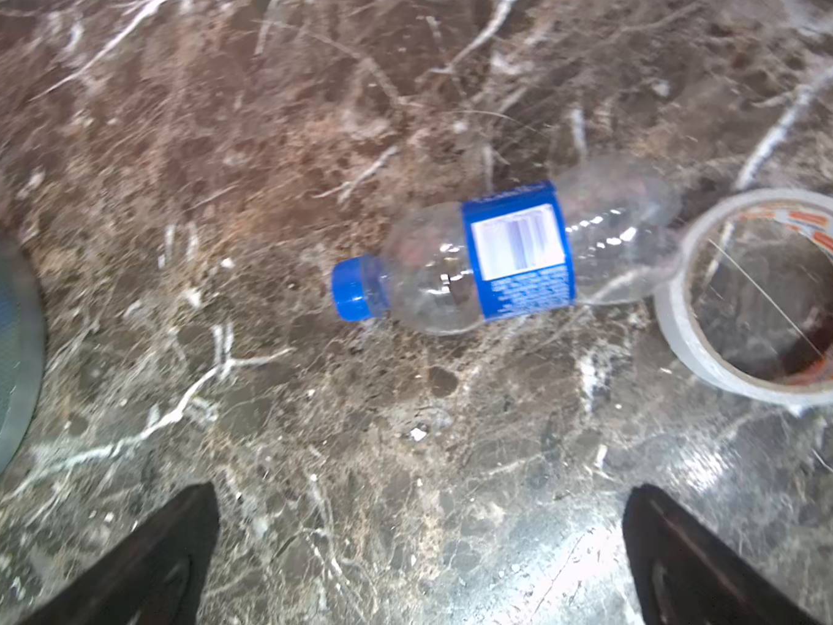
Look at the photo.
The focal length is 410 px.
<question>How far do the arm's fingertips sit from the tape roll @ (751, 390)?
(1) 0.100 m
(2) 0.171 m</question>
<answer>2</answer>
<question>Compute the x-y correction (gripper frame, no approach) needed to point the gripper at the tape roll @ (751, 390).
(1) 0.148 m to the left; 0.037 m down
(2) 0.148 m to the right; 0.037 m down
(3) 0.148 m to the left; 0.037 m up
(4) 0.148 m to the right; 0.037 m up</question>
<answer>2</answer>
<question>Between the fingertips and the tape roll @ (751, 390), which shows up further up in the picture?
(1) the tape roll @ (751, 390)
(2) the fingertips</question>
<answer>1</answer>
